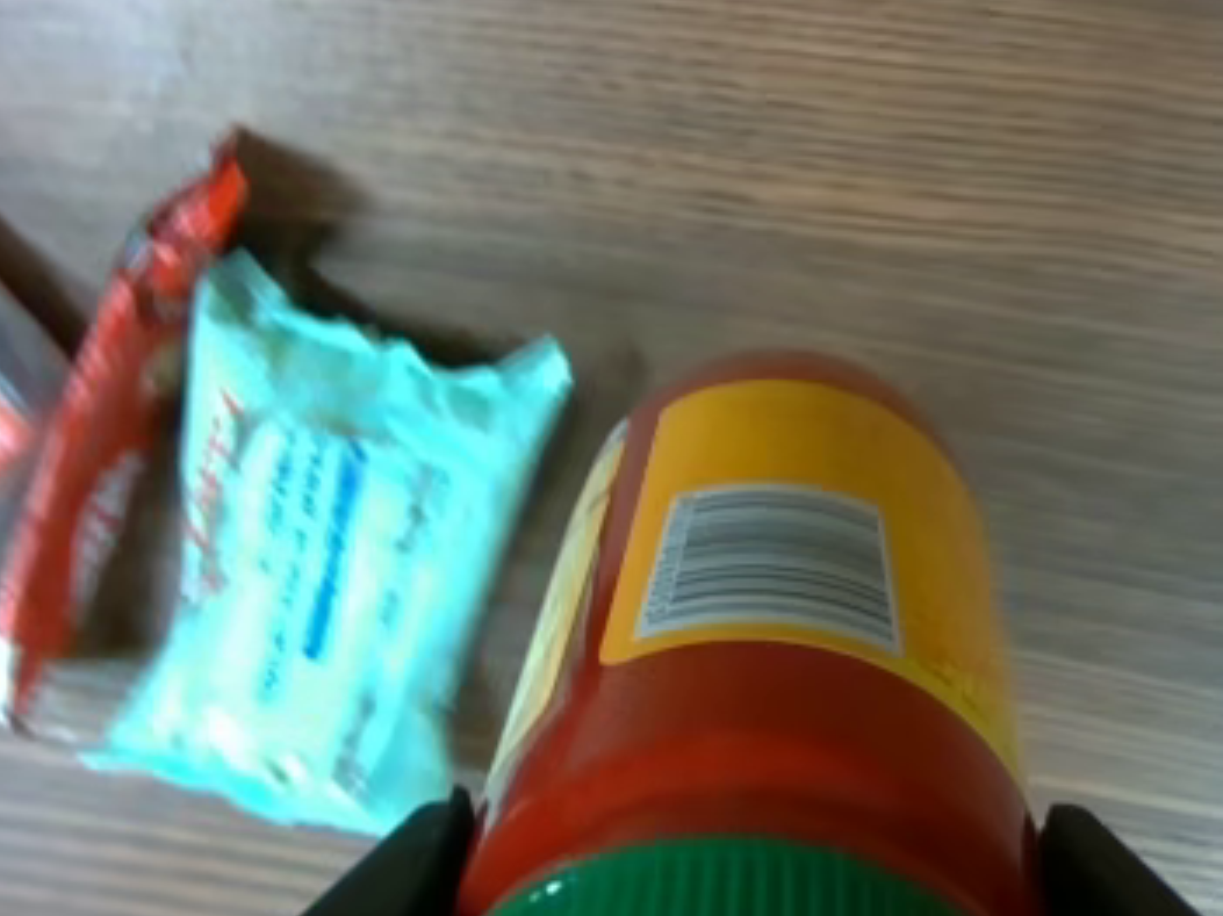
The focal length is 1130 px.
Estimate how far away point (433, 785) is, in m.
0.26
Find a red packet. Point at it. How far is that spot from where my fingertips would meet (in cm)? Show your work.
Where the fingertips would meet: at (753, 861), depth ~ 9.5 cm
Red packet: at (120, 398), depth ~ 23.7 cm
Ahead = object depth - fingertip depth = 23.7 - 9.5 = 14.2 cm
Right of the fingertips ~ -13.4 cm
Down from the fingertips ~ -4.5 cm
Total distance = sqrt(ahead**2 + right**2 + down**2) = sqrt(14.2**2 + (-13.4)**2 + (-4.5)**2) = 20.0 cm
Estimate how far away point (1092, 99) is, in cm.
22.5
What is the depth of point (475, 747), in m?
0.28
